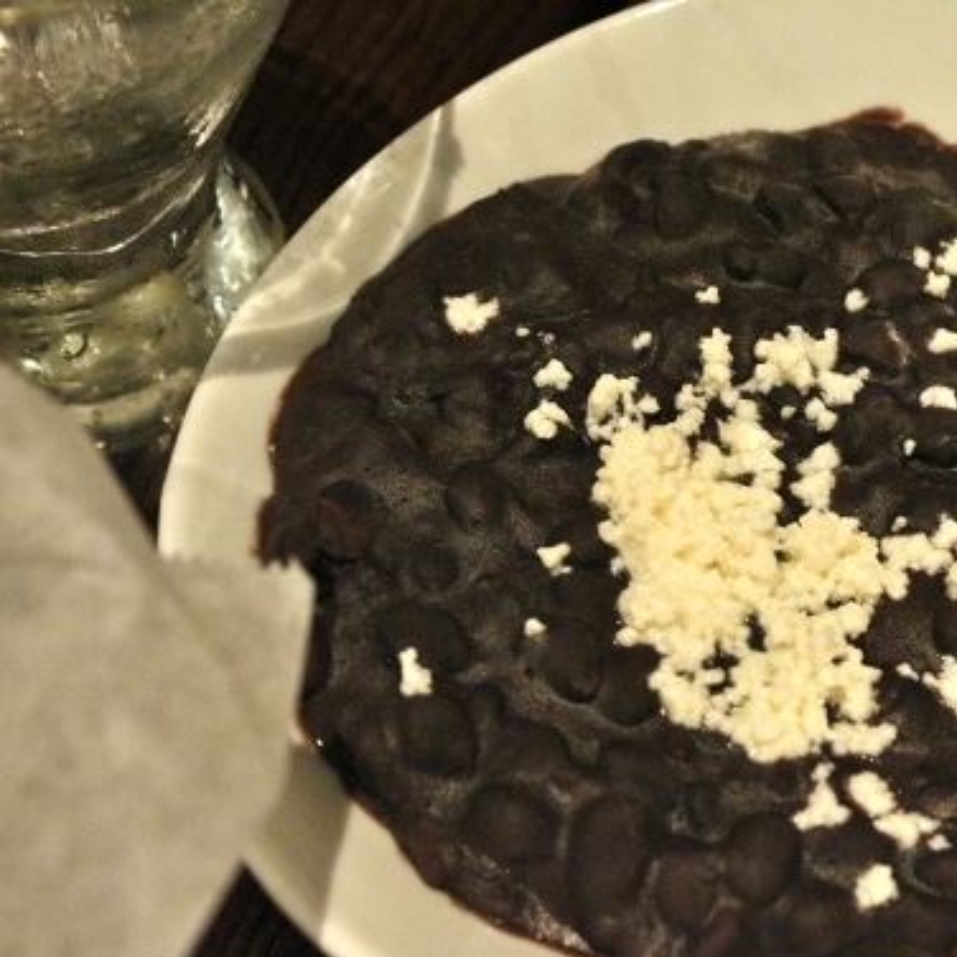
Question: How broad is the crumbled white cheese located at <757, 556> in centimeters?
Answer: Something like 4 centimetres.

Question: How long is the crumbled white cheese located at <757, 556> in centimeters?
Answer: around 6 centimetres

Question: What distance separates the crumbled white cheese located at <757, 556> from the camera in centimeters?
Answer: It's about 30 centimetres away.

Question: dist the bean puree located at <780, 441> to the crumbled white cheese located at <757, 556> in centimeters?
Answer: 2 centimetres or so.

